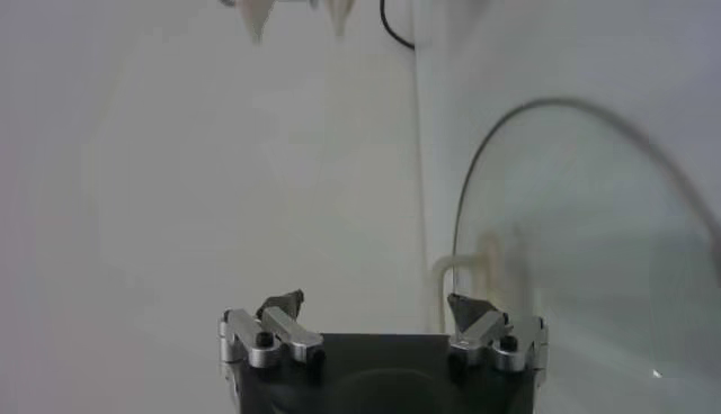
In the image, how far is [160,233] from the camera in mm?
515

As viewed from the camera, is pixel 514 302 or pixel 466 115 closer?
pixel 514 302

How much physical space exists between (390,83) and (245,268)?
35.4 centimetres

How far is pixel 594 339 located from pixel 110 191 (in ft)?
1.914

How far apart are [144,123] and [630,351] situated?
605mm

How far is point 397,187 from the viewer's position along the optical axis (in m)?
0.556

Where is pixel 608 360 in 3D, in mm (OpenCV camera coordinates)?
(132, 81, 196)

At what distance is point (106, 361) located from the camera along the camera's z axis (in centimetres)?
48.5

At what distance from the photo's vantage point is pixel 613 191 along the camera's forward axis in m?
0.187

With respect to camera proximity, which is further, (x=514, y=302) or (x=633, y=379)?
(x=514, y=302)

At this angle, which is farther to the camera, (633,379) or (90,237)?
(90,237)

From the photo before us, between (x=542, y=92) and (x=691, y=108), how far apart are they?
9.6 centimetres

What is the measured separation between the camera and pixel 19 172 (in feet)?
1.667

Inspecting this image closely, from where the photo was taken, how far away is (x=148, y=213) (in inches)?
20.39

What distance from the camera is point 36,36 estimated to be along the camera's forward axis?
531 millimetres

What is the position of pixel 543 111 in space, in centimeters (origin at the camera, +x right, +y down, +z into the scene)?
(11.8, -6.3, 23.9)

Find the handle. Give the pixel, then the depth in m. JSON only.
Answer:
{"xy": [473, 261], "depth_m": 0.352}

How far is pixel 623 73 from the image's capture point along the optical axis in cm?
17.7
